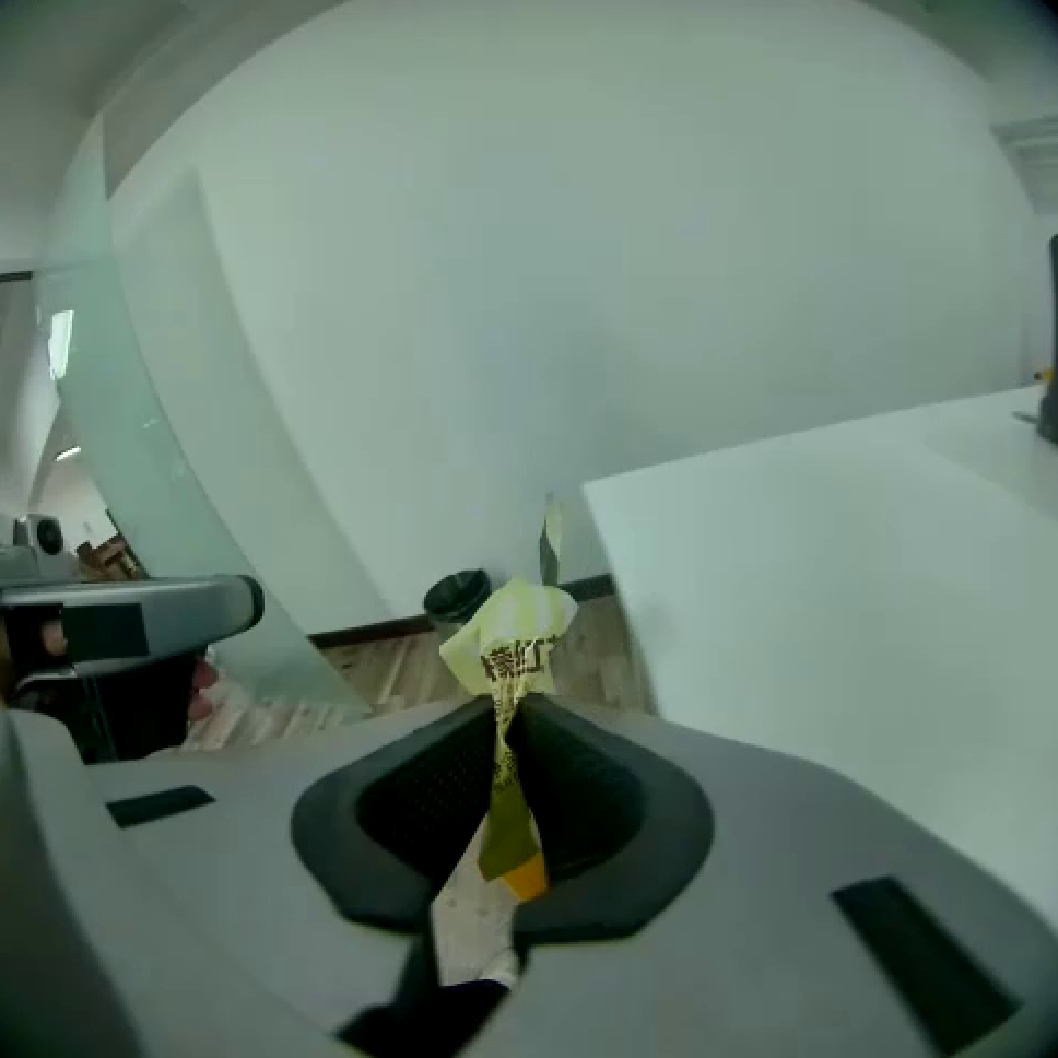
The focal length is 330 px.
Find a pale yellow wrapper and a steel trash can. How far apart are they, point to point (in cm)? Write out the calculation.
Pale yellow wrapper: at (510, 632), depth: about 11.3 cm
Steel trash can: at (460, 595), depth: about 121.6 cm
Gap across the image: about 28.4 cm
Depth gap = 121.6 - 11.3 = 110.3 cm
Distance = sqrt(gap across the image^2 + depth gap^2) = sqrt(28.4^2 + 110.3^2) = 113.9 cm
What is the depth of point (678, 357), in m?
0.866
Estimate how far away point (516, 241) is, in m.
0.746
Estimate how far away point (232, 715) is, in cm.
122.8
